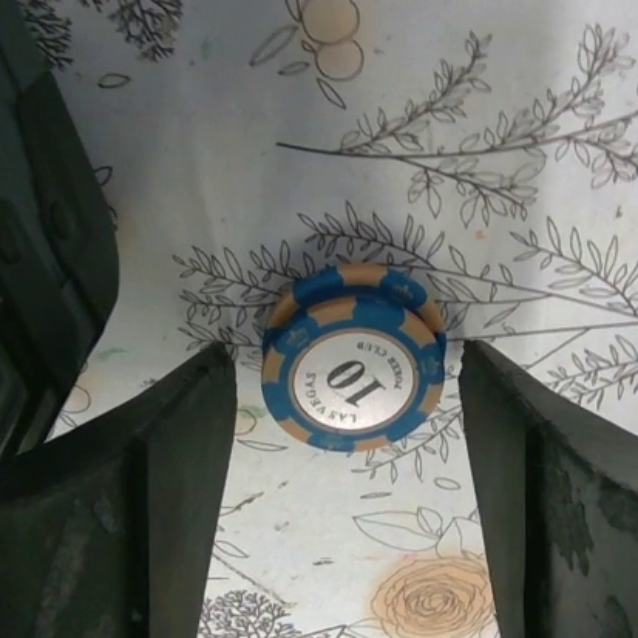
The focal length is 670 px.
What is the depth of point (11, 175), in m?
0.091
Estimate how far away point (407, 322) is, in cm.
13.7
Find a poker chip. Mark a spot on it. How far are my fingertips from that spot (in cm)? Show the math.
Where the fingertips would meet: at (347, 357), depth: about 14.9 cm
Poker chip: at (356, 352), depth: about 13.9 cm
Forward = object depth - fingertip depth = 13.9 - 14.9 = -1.0 cm
Right of the fingertips: about 0.2 cm
Down from the fingertips: about -0.2 cm
Total distance = sqrt(forward^2 + right^2 + down^2) = sqrt((-1.0)^2 + 0.2^2 + (-0.2)^2) = 1.0 cm
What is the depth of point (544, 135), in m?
0.132
